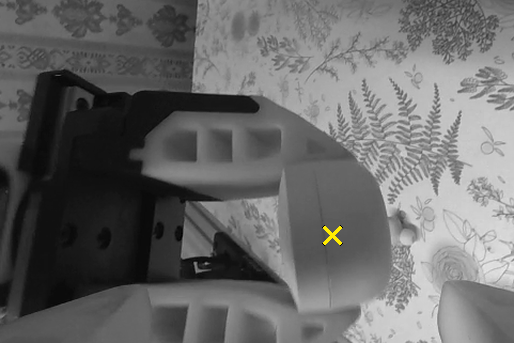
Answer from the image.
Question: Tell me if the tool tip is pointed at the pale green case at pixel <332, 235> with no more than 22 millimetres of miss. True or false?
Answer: True

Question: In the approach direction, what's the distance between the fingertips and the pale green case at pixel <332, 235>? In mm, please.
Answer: 16 millimetres

